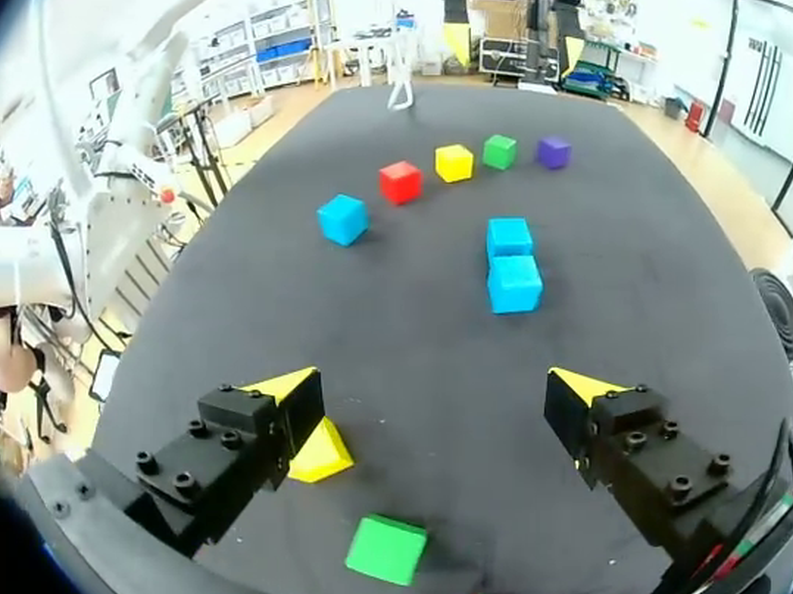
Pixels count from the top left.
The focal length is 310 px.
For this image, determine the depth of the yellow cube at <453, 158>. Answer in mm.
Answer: Its depth is about 318 millimetres.
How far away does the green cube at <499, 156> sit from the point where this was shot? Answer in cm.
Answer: Roughly 34.9 centimetres.
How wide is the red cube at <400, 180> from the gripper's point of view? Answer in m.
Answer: That'd be about 0.044 metres.
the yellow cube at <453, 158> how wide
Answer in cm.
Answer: Just about 4.0 centimetres.
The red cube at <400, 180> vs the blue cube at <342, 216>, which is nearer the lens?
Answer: The closer one is the blue cube.
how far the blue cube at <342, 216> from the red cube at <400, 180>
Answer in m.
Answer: I get 0.074 metres.
